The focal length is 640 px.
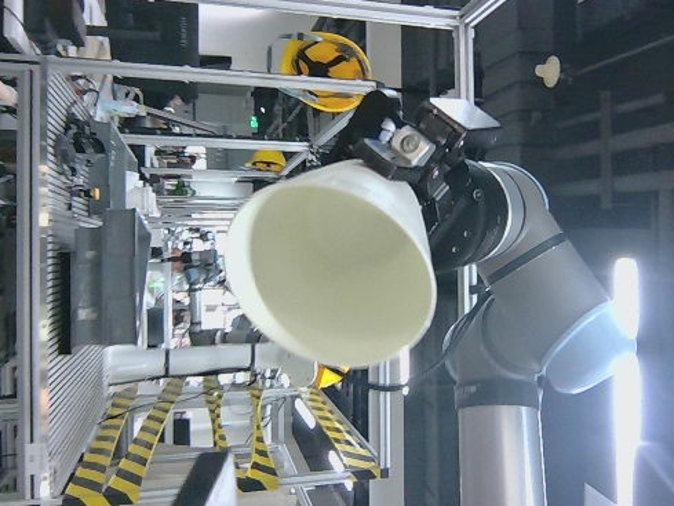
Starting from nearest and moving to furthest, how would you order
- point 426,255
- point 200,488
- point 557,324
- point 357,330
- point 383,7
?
point 200,488 < point 426,255 < point 357,330 < point 557,324 < point 383,7

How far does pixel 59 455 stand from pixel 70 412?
18.1 centimetres

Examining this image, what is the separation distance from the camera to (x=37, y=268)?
1.665 metres

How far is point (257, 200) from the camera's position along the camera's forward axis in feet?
0.950

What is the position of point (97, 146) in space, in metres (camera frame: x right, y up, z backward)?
(-0.713, 0.317, -1.947)

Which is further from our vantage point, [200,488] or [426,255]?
[426,255]

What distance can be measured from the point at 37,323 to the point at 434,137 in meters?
1.577

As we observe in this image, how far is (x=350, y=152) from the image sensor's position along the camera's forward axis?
34.3 cm

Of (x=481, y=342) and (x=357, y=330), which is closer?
(x=357, y=330)

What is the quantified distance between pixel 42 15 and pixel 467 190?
1.741 metres

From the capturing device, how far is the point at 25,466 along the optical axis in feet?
5.434

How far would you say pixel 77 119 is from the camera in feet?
6.401

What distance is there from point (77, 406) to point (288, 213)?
202.0 cm

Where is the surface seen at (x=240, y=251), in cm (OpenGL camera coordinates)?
(-4.4, 0.1, -29.7)

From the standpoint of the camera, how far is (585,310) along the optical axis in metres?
0.464

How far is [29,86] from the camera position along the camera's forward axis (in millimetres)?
1659

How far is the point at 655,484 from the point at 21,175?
1761 mm

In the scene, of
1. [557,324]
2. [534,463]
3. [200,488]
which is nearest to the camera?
[200,488]

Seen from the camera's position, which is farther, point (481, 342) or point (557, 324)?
point (481, 342)

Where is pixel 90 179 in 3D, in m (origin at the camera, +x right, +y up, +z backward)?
(-0.770, 0.230, -2.050)

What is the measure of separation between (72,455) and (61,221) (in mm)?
719

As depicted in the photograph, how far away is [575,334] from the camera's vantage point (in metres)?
0.465

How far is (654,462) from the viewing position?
5.16 inches
